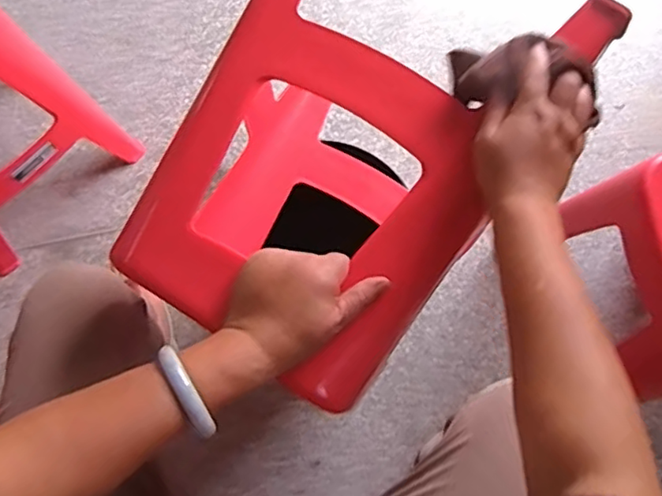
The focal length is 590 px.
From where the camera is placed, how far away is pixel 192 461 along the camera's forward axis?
103.0cm

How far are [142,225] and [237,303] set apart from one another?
14.5 cm

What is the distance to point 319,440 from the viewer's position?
110.8 centimetres

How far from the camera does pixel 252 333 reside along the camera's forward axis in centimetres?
48.2

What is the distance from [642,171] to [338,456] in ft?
2.30

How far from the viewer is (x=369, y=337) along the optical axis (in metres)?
0.54

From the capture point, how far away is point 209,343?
0.48m

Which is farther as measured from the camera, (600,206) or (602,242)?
(602,242)

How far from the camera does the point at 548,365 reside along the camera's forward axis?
15.61 inches

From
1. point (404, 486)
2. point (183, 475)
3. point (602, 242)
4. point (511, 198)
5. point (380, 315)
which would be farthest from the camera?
point (602, 242)

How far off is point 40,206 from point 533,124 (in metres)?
1.07

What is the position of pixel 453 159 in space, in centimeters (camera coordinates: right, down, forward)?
(11.4, -8.3, 53.3)

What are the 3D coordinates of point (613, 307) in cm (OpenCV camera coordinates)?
(56.7, 11.4, 118.6)

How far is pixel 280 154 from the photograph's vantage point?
85.4 centimetres

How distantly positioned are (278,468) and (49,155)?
0.68 metres

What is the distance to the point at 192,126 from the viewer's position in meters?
0.58

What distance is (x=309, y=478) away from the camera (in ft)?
3.60

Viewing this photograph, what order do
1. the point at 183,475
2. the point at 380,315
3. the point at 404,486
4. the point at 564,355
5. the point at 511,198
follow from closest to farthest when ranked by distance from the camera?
the point at 564,355 < the point at 511,198 < the point at 380,315 < the point at 404,486 < the point at 183,475

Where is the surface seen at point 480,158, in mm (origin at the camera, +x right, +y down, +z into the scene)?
(131, -79, 502)

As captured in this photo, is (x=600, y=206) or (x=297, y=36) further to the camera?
(x=600, y=206)

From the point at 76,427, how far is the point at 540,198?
38.7 centimetres

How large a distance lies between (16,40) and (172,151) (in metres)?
0.52

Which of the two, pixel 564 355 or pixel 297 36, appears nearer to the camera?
pixel 564 355
